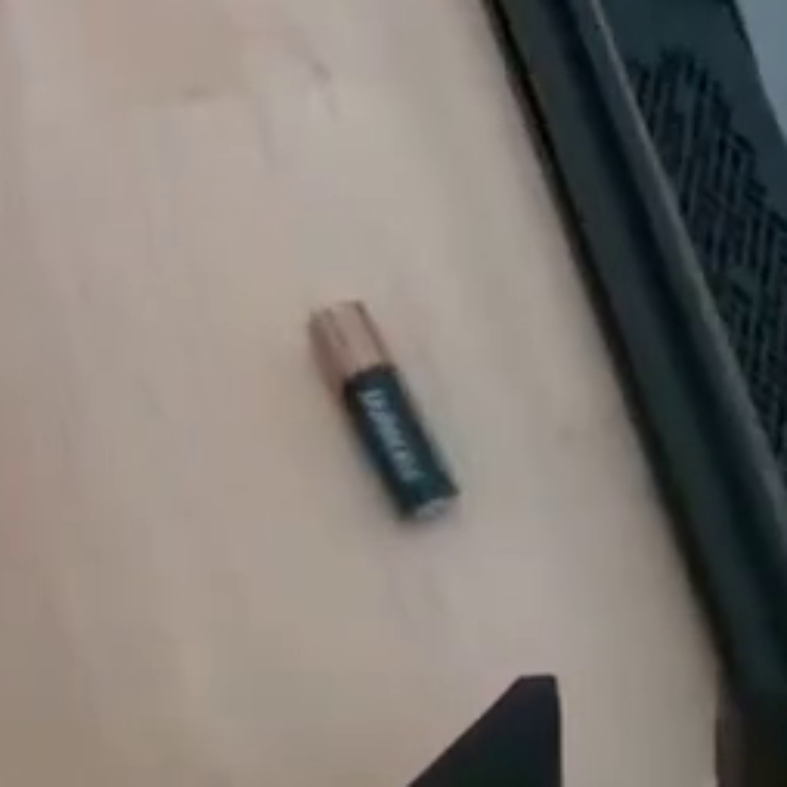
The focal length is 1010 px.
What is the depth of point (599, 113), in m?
0.23
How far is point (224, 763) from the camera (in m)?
0.20
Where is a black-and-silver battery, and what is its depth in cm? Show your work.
Pixel: (354, 357)
Edge pixels: (329, 306), (435, 517)
Span in pixels = √((435 − 329)² + (517 − 306)²) = 236 px
True span ≈ 5.3 cm
Distance from the camera = focal length × true span ÷ span in pixels = 1010 × 5.3 ÷ 236 = 22.7 cm
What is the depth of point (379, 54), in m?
0.25
